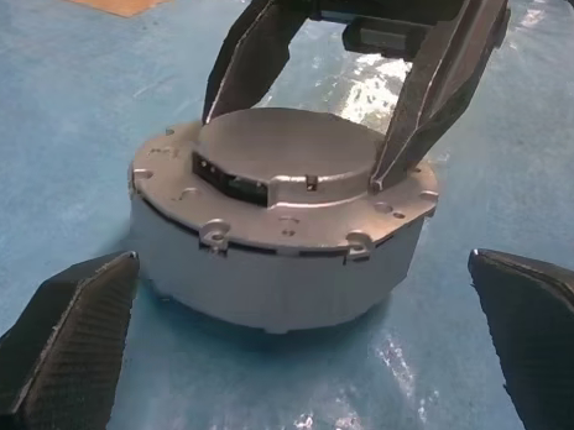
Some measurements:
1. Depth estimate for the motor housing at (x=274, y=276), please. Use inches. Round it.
about 5 in
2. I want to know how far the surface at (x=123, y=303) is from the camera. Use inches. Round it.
about 4 in
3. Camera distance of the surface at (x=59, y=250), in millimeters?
about 153 mm
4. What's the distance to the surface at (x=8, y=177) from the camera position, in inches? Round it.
about 7 in
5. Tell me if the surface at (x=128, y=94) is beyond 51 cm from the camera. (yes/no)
no
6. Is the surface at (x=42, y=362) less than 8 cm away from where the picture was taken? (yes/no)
yes
